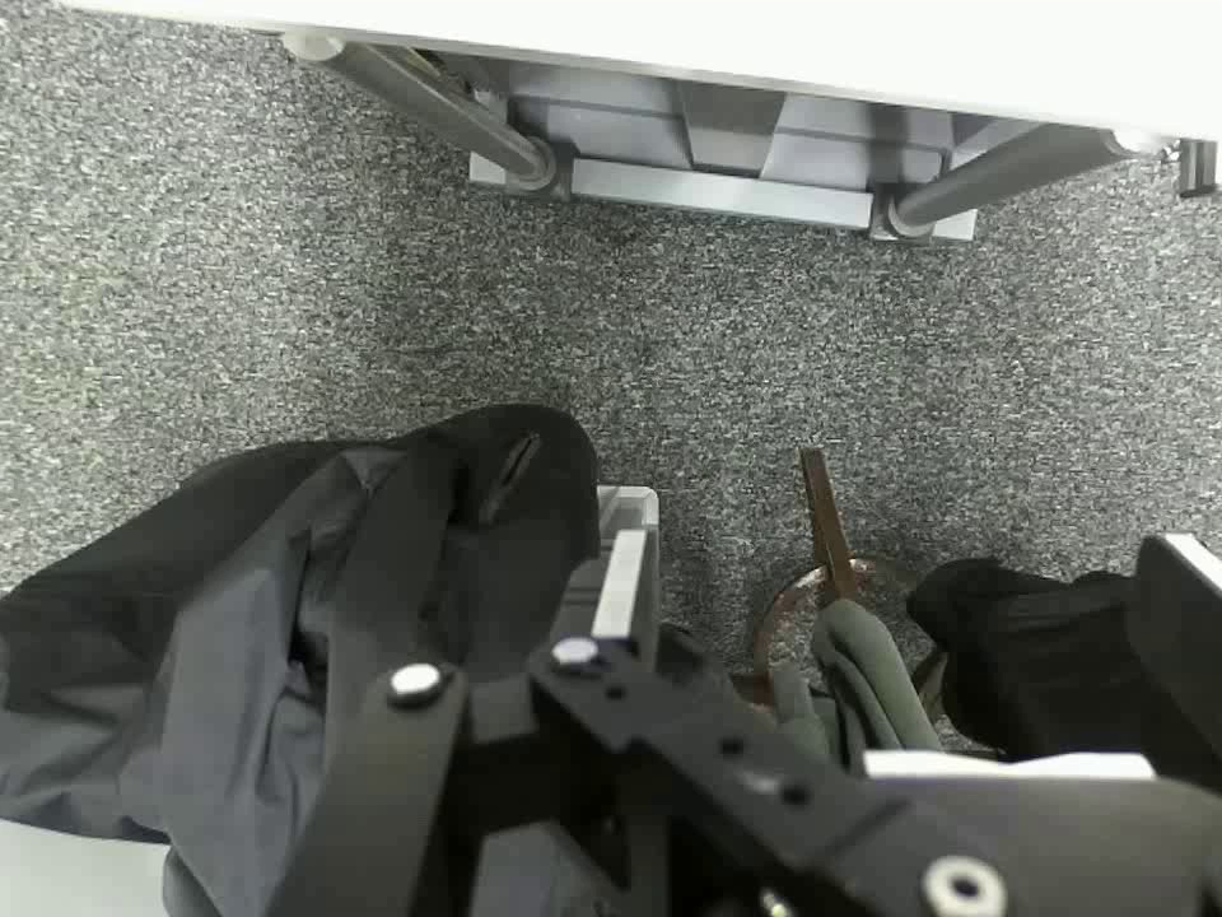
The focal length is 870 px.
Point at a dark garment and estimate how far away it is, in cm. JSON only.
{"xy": [141, 698], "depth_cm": 48.9}
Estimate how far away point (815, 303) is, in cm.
113.4
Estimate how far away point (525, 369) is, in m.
1.149
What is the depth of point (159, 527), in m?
0.647
